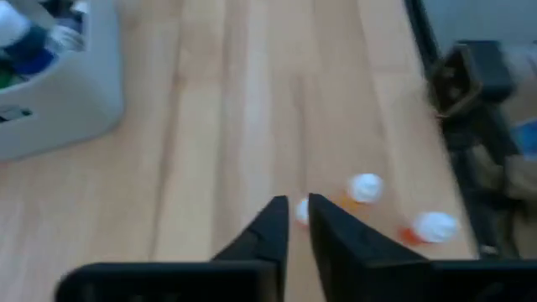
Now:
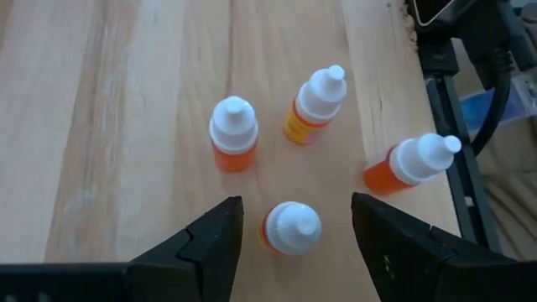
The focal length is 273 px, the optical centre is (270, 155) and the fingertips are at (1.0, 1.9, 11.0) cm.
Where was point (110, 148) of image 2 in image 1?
[233, 206]
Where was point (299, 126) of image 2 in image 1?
[352, 204]
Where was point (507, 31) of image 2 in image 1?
[497, 127]
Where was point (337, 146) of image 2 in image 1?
[380, 215]
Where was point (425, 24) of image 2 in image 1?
[447, 116]
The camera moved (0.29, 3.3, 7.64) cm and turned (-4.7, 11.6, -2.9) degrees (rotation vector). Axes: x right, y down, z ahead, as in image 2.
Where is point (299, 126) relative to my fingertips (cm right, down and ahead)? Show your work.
Same point in image 1: (352, 204)
Lens distortion: small
Corrected for the turn = (352, 204) rotated by (4.7, -11.6, 2.9) degrees = (292, 182)
Disparity in y = 182 − 126 = 56 px
Pixels from centre = 182 − 155 = 27 px
Depth = (focal length × move down − pixels from centre × move ahead) ÷ disparity = (273 × 3.3 − 27 × 7.64) ÷ 56 = (900.9 − 206.28) ÷ 56 = 694.62 ÷ 56 = 12.4 cm
Right of the camera = (x − centre x) × depth ÷ focal length = (299 − 270) × 12.4 ÷ 273 = 1.3 cm
Down from the camera = (y − centre y) × depth ÷ focal length = (126 − 155) × 12.4 ÷ 273 = -1.3 cm
From the fingertips = (right, down, depth) − fingertips = (1.3, -1.3, 12.4) − (1.0, 1.9, 11.0) = (0.3, -3.2, 1.4) cm
Would closing now pinch that exact spot? no
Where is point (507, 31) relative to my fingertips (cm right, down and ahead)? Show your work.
Same point in image 1: (497, 127)
Lens distortion: small
Corrected for the turn = (497, 127) rotated by (4.7, -11.6, 2.9) degrees = (419, 118)
Disparity in x = 419 − 507 = -88 px
Pixels from centre = 419 − 270 = 149 px
Depth = (focal length × move right − pixels from centre × move ahead) ÷ disparity = (273 × 0.29 − 149 × 7.64) ÷ (-88) = (79.17 − 1138.36) ÷ (-88) = -1059.19 ÷ (-88) = 12.0 cm
Right of the camera = (x − centre x) × depth ÷ focal length = (507 − 270) × 12.0 ÷ 273 = 10.4 cm
Down from the camera = (y − centre y) × depth ÷ focal length = (31 − 155) × 12.0 ÷ 273 = -5.5 cm
From the fingertips = (right, down, depth) − fingertips = (10.4, -5.5, 12.0) − (1.0, 1.9, 11.0) = (9.4, -7.4, 1.0) cm
Would closing now pinch that exact spot? no
